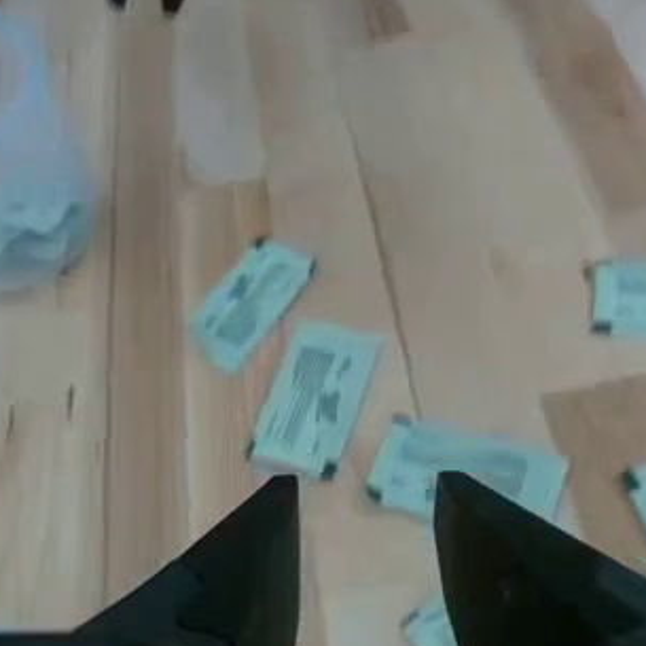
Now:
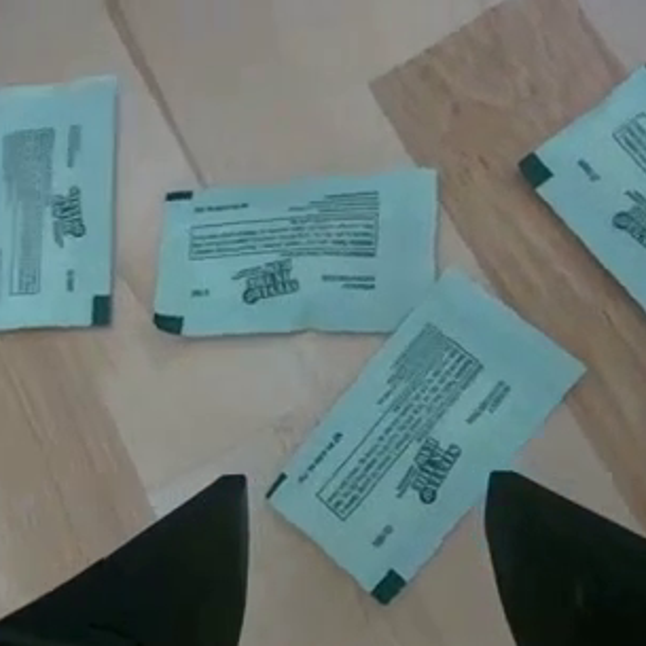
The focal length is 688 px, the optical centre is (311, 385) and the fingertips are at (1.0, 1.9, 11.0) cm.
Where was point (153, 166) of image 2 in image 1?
[390, 396]
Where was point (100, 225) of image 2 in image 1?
[346, 420]
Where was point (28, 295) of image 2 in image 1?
[285, 446]
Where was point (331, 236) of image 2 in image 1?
[492, 476]
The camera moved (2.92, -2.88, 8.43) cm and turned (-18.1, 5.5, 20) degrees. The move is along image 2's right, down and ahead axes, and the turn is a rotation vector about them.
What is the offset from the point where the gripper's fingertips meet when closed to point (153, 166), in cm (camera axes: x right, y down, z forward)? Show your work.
In image 1: (390, 396)
Lens distortion: small
Without the rotation = (390, 396) rotated by (18.1, -5.5, -20) degrees = (287, 159)
Disparity in x = 287 - 153 = 134 px
Pixels from centre = 287 - 311 = -24 px
Depth = (focal length * move right - pixels from centre * move ahead) / disparity = (688 * 2.92 - (-24) * 8.43) / 134 = (2008.96 - (-202.32)) / 134 = 2211.28 / 134 = 16.5 cm
Right of the camera = (x - centre x) * depth / focal length = (153 - 311) * 16.5 / 688 = -3.8 cm
Down from the camera = (y - centre y) * depth / focal length = (166 - 385) * 16.5 / 688 = -5.3 cm
From the fingertips = (right, down, depth) - fingertips = (-3.8, -5.3, 16.5) - (1.0, 1.9, 11.0) = (-4.8, -7.2, 5.5) cm
Between the fingers? no
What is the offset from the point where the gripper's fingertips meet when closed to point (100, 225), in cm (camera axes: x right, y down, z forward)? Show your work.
In image 1: (346, 420)
Lens distortion: small
Without the rotation = (346, 420) rotated by (18.1, -5.5, -20) degrees = (252, 200)
Disparity in x = 252 - 100 = 152 px
Pixels from centre = 252 - 311 = -59 px
Depth = (focal length * move right - pixels from centre * move ahead) / disparity = (688 * 2.92 - (-59) * 8.43) / 152 = (2008.96 - (-497.37)) / 152 = 2506.33 / 152 = 16.5 cm
Right of the camera = (x - centre x) * depth / focal length = (100 - 311) * 16.5 / 688 = -5.1 cm
Down from the camera = (y - centre y) * depth / focal length = (225 - 385) * 16.5 / 688 = -3.8 cm
From the fingertips = (right, down, depth) - fingertips = (-5.1, -3.8, 16.5) - (1.0, 1.9, 11.0) = (-6.1, -5.7, 5.5) cm
Between the fingers? no
